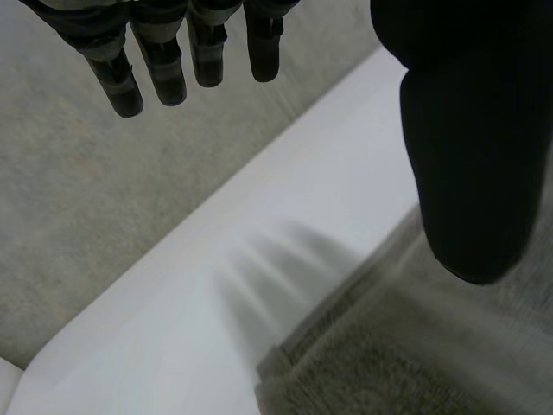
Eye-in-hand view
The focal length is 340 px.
> From the camera, how far is the spot at pixel column 207, row 138? [millimeters] Answer in JSON.
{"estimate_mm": 538}
> Determine whether the spot at pixel column 251, row 322 is positioned at a distance of less than 100mm from the camera. Answer in JSON.
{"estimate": false}
> What depth would a depth sensor at the camera report for the spot at pixel column 256, row 195? [millimeters] Answer in JSON.
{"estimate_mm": 445}
> Can you measure the spot at pixel column 251, row 322 to the spot at pixel column 171, row 162? [millimeters] Answer in JSON.
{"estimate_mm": 335}
> Which object lies further away from the lens, the spot at pixel column 190, row 280 or the spot at pixel column 171, row 162? Answer in JSON.
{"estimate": "spot at pixel column 171, row 162"}
> The spot at pixel column 154, row 247 is how far from the camera? [millimeters] Answer in JSON.
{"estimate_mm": 528}
